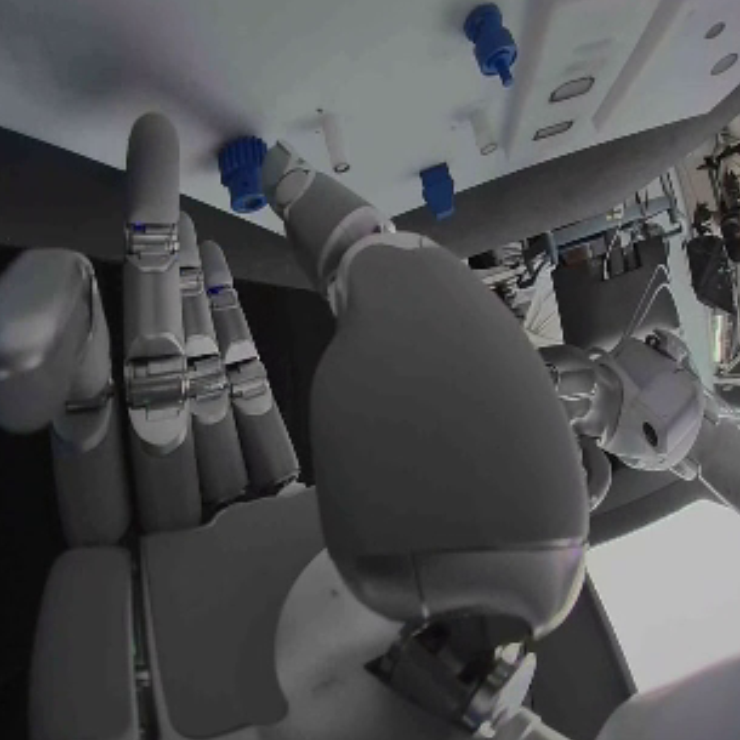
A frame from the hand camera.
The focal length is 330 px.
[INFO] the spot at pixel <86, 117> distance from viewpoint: 6.3 cm.
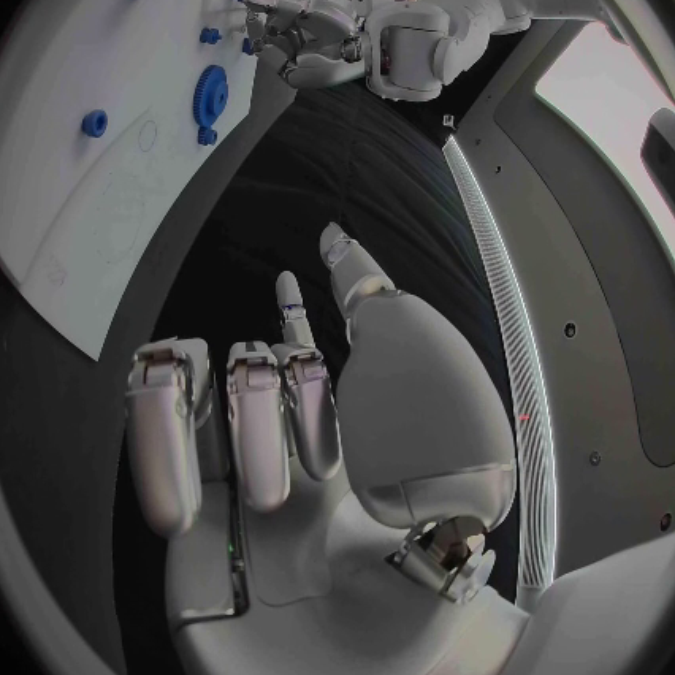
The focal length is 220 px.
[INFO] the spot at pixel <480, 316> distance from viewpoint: 115.9 cm.
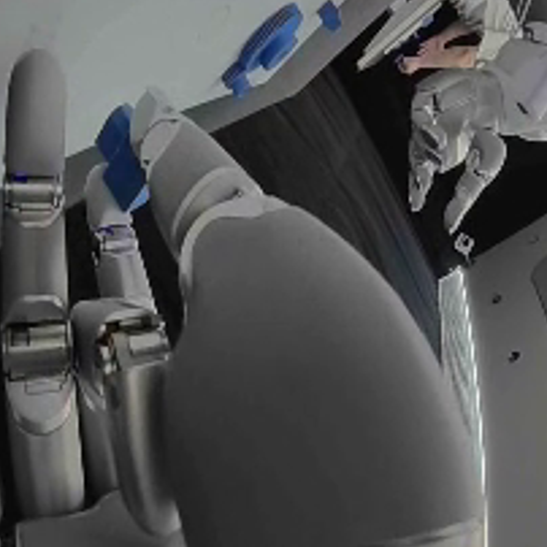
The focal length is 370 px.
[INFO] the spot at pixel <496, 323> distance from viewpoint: 227.3 cm.
